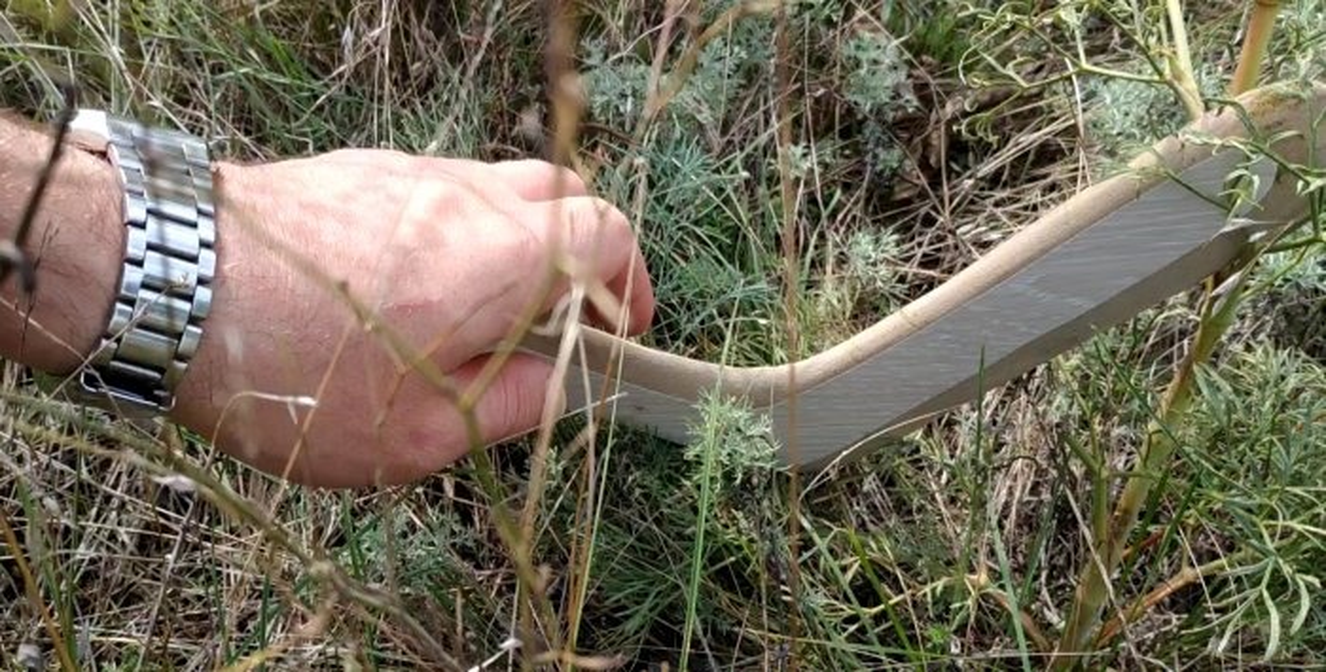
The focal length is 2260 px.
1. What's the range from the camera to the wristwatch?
19.2 inches.
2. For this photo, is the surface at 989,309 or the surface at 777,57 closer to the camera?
The surface at 989,309.
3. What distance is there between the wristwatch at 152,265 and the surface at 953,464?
8.5 inches.
